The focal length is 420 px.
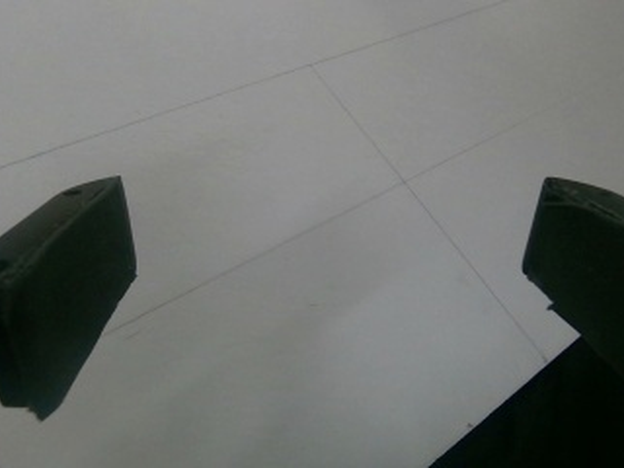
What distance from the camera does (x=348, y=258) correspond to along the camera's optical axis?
0.647 ft

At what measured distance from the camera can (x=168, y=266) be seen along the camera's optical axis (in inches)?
7.04

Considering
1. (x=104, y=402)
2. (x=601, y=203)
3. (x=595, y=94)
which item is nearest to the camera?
(x=601, y=203)

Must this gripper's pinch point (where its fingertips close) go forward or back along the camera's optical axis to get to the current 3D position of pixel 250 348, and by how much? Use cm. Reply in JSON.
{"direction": "forward", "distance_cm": 6.2}

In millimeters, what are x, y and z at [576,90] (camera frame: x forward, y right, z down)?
(286, 177, -96)

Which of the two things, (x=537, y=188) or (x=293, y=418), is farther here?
(x=537, y=188)

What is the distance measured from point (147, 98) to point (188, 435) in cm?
16.3

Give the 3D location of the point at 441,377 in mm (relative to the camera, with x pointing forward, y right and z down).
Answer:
(180, 55, 61)

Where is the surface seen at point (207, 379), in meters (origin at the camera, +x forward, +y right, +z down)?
(0.161, -0.040, 0.056)

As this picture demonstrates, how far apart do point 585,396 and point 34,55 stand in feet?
1.027

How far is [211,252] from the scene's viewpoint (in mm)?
185

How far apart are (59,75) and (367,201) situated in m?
0.171

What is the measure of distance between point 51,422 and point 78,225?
0.371 feet

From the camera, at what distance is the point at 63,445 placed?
0.466 feet

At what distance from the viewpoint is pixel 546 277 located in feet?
0.290

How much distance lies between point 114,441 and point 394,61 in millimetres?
249

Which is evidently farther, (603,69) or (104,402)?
(603,69)

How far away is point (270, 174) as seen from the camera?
0.691ft

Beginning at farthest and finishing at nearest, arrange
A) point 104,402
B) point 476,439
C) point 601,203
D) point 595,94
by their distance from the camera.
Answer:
point 595,94, point 476,439, point 104,402, point 601,203

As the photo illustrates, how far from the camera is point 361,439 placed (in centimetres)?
16.2

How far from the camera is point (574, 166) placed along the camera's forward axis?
25.3 centimetres

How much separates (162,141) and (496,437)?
0.655ft

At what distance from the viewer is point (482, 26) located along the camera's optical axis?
300 mm

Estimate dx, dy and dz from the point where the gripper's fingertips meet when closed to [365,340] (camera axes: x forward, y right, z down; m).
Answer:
(0.073, 0.021, 0.050)

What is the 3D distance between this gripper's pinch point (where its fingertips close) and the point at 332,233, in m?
0.095

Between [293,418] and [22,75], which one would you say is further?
[22,75]

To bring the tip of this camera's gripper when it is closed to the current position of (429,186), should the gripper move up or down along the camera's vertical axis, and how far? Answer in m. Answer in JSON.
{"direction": "up", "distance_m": 0.021}
